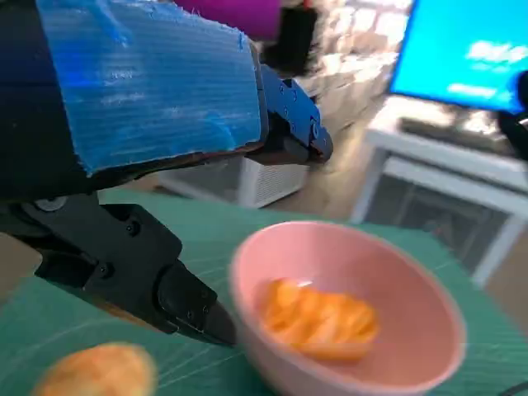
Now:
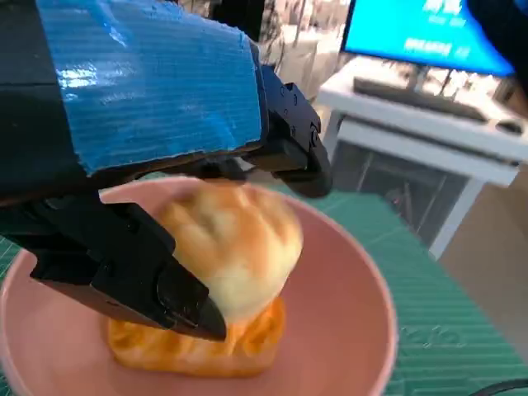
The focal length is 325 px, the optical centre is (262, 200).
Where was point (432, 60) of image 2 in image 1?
[476, 103]
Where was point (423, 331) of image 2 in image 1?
[473, 346]
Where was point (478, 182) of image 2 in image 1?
[519, 218]
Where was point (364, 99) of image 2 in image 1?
[407, 137]
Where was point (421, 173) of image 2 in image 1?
[461, 206]
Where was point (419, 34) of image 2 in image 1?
[463, 79]
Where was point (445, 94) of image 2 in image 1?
[487, 134]
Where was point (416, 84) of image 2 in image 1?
[459, 124]
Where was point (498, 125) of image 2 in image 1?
out of view
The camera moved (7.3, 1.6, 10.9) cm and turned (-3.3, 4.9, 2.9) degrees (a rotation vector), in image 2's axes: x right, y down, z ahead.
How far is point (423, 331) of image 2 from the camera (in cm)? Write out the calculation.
In image 1: (473, 346)
Lens distortion: small
Without the rotation = (473, 346) rotated by (3.3, -4.9, -2.9) degrees = (437, 308)
Parallax in y = 308 - 331 = -23 px
Pixels from centre = 308 - 200 = 108 px
Depth = (focal length * move down - pixels from centre * move ahead) / parallax = (325 * 1.6 - 108 * 10.9) / (-23) = (520 - 1177.2) / (-23) = -657.2 / (-23) = 28.6 cm
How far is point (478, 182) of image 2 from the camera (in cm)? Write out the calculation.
In image 1: (519, 218)
Lens distortion: small
Without the rotation = (519, 218) rotated by (3.3, -4.9, -2.9) degrees = (477, 187)
Parallax in y = 187 - 182 = 5 px, too small to triangulate
Estimated depth: about 127.7 cm
